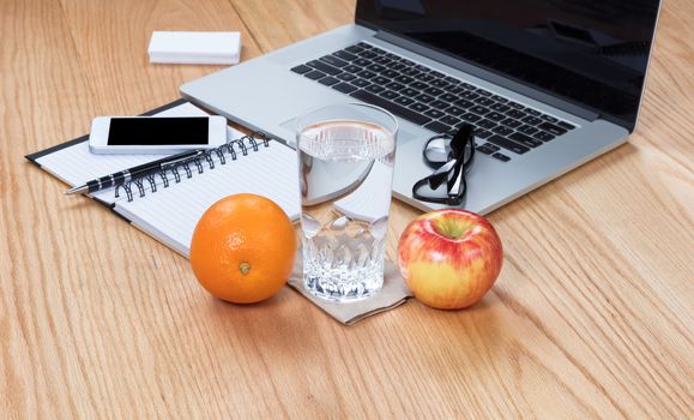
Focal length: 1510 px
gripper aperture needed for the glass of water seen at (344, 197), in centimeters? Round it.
7 cm
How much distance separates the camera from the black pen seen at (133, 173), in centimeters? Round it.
124 cm
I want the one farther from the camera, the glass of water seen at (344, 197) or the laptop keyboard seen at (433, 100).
The laptop keyboard
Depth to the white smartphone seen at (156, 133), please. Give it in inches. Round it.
51 in
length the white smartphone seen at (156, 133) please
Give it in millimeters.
118 mm
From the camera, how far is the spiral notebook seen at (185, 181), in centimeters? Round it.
124 cm
